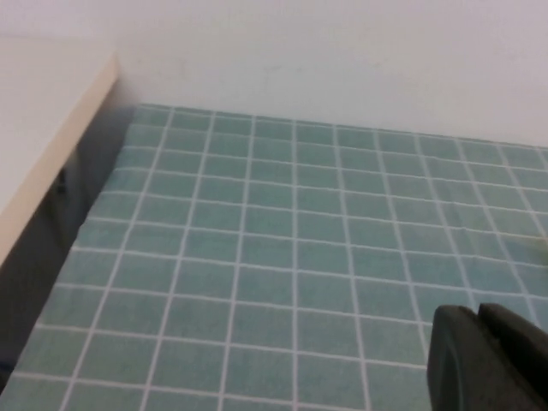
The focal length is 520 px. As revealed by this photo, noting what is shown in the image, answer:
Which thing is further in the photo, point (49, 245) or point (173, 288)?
point (49, 245)

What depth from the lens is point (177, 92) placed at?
0.61m

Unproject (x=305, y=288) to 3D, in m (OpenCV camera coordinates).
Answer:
(0.023, 0.060, 0.412)

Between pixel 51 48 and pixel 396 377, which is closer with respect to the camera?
pixel 396 377

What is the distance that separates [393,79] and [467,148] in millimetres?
118

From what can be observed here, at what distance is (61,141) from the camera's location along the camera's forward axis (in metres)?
0.46

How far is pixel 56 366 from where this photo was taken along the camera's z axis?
1.107 feet

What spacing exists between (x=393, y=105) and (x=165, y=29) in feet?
0.88

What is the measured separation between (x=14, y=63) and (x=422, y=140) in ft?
1.47

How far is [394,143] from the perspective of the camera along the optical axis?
59.9 cm

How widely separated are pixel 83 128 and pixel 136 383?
0.28 m

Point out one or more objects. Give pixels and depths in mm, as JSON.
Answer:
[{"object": "light-coloured board", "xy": [43, 129], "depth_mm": 447}]

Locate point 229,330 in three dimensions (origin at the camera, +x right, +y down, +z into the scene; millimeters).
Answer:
(-33, 85, 372)

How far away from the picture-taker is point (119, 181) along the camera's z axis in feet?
1.62

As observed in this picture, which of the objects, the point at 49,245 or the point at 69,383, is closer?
the point at 69,383

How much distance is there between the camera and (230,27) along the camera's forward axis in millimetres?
558

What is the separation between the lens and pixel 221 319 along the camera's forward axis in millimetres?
379

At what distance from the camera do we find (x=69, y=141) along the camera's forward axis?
1.563 feet
